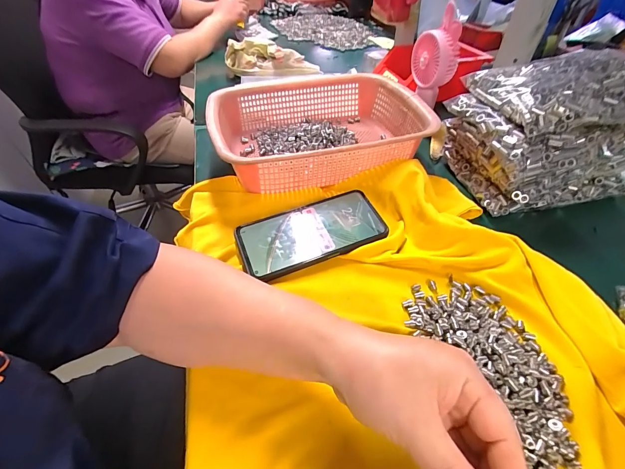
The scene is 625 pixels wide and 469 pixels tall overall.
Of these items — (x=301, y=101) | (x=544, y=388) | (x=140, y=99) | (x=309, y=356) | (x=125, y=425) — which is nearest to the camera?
(x=309, y=356)

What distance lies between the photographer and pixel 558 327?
0.939 ft

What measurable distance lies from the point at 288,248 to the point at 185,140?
88.4cm

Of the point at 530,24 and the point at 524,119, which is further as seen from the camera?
the point at 530,24

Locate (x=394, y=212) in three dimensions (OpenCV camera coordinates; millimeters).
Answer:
(100, -27, 378)

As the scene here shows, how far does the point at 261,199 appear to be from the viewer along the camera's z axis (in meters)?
0.39

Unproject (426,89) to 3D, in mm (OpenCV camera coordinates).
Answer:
(181, -230, 494)

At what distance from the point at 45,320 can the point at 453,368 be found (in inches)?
9.30

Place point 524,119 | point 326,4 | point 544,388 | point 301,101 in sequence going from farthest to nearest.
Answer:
point 326,4 > point 301,101 > point 524,119 > point 544,388

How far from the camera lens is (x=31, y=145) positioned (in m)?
0.93

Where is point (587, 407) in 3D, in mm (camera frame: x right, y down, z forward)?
(214, 135, 242)

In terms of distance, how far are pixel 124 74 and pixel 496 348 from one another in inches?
39.98

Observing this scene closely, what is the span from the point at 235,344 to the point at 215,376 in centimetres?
6.0

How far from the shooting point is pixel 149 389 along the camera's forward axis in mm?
402

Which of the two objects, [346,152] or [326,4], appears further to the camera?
[326,4]

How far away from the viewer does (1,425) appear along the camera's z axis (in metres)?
0.16

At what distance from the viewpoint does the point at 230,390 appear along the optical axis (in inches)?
9.73

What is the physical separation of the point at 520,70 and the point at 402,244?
0.846 feet

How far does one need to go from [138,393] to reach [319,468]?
0.958 feet

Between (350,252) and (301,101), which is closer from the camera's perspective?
(350,252)

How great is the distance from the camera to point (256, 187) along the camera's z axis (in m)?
0.39

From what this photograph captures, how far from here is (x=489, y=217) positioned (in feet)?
1.32

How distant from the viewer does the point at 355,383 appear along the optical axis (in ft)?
0.58
